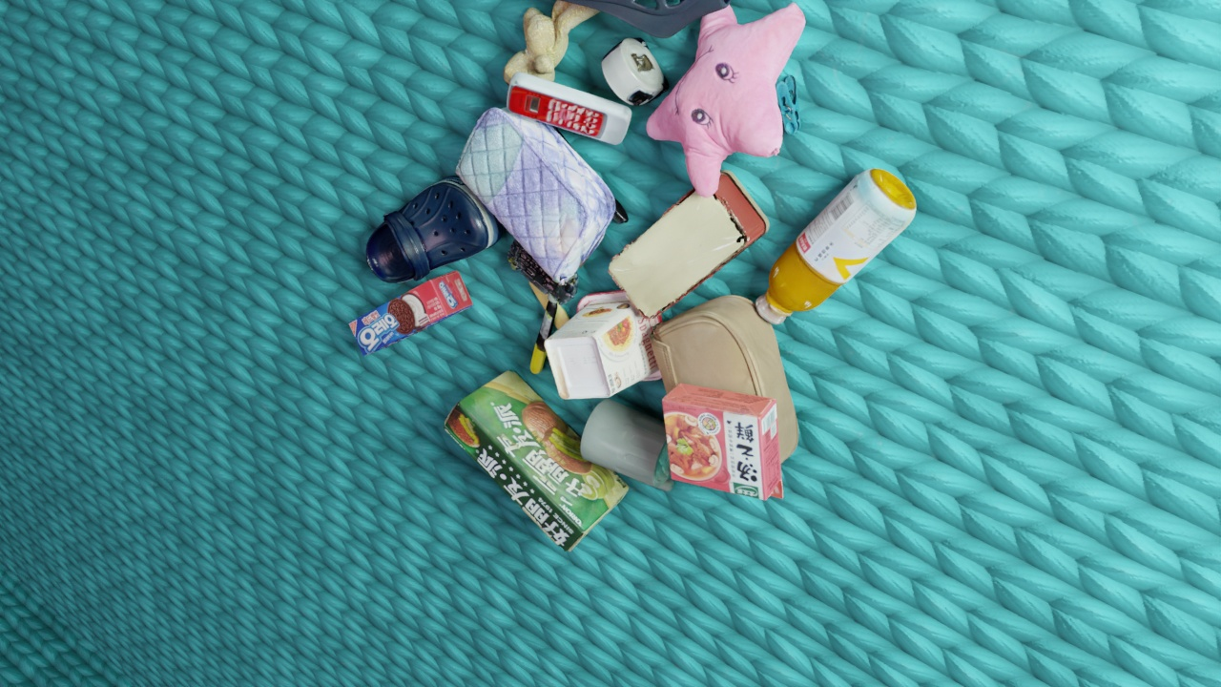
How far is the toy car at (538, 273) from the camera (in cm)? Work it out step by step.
Opposite edges: (507, 254), (575, 293)
Actual size: about 9.8 cm
Size in pixels = sqrt((575 - 507)^2 + (293 - 254)^2) = 78 px
Focal length: about 880 px
Depth = focal length * actual size / size in pixels = 880 * 9.8 / 78 = 110.6 cm
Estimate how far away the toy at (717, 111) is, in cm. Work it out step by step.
Opposite edges: (796, 4), (695, 193)
Actual size: about 20.6 cm
Size in pixels = sqrt((796 - 695)^2 + (193 - 4)^2) = 214 px
Depth = focal length * actual size / size in pixels = 880 * 20.6 / 214 = 84.7 cm
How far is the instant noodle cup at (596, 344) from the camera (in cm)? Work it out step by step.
Opposite edges: (545, 346), (650, 347)
Actual size: about 12.5 cm
Size in pixels = sqrt((650 - 545)^2 + (347 - 346)^2) = 105 px
Depth = focal length * actual size / size in pixels = 880 * 12.5 / 105 = 104.8 cm
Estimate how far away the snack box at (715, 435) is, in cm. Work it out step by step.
Opposite edges: (666, 441), (779, 441)
Actual size: about 12.0 cm
Size in pixels = 779 - 666 = 113 px
Depth = focal length * actual size / size in pixels = 880 * 12.0 / 113 = 93.5 cm
